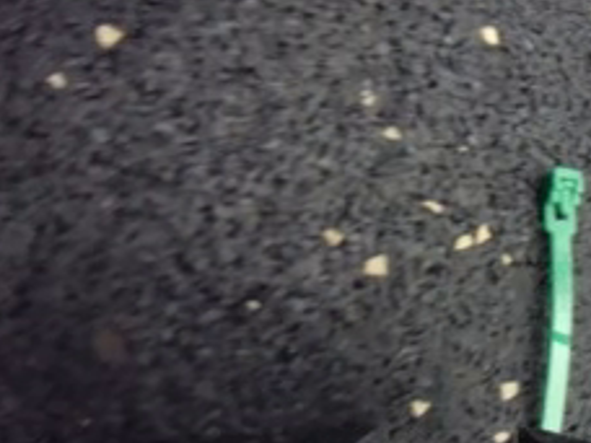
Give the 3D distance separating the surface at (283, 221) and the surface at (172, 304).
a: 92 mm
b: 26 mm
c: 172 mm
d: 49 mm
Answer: b
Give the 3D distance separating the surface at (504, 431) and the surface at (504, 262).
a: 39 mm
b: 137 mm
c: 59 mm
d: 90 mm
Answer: a
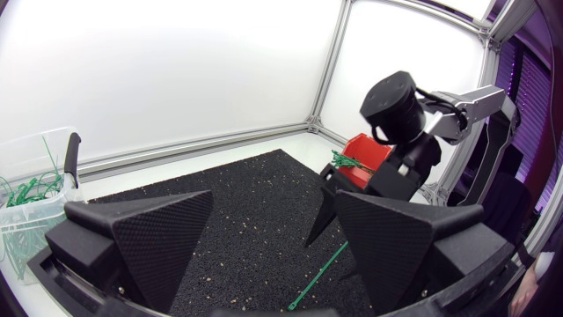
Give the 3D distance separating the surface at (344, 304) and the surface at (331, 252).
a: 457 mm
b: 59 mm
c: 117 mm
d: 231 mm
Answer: c
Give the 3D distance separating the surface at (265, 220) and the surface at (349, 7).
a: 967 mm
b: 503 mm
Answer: a
